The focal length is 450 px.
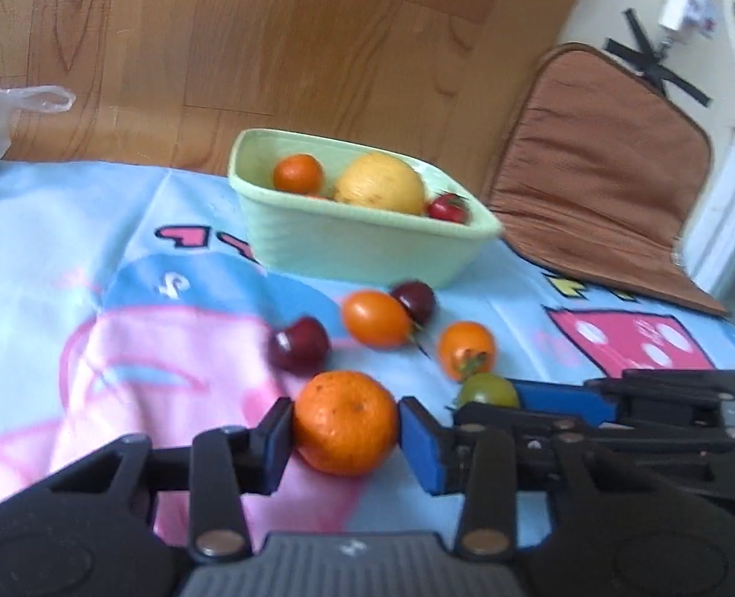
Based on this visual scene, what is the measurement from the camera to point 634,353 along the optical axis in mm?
301

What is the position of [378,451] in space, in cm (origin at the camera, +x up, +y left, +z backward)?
(-4.9, -0.4, -13.7)

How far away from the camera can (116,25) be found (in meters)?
0.313

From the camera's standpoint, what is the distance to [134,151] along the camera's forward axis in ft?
1.206

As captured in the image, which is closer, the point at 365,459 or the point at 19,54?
the point at 365,459

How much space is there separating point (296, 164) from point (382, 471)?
257 mm

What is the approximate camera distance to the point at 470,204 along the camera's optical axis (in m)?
0.317

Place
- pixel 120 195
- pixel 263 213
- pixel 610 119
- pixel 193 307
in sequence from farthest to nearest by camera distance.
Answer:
1. pixel 610 119
2. pixel 120 195
3. pixel 263 213
4. pixel 193 307

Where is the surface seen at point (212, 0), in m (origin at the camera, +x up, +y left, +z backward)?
(0.267, 0.136, -0.319)

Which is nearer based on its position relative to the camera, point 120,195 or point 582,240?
point 120,195

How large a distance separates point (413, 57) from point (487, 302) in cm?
25.8

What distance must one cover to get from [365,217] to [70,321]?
0.159m

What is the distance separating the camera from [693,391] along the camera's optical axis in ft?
0.492

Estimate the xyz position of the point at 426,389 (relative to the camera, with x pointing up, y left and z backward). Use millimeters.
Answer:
(-44, -29, -212)

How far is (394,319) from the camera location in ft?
0.719

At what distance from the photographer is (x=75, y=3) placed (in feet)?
0.938

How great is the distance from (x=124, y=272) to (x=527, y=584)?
0.236 metres

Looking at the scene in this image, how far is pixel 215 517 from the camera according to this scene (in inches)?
2.52

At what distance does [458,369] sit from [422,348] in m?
0.034

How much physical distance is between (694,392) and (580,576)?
0.147m

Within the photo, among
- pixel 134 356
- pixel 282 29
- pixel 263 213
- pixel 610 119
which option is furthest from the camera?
pixel 610 119

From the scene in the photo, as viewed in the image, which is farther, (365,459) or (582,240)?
(582,240)

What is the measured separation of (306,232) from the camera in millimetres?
244
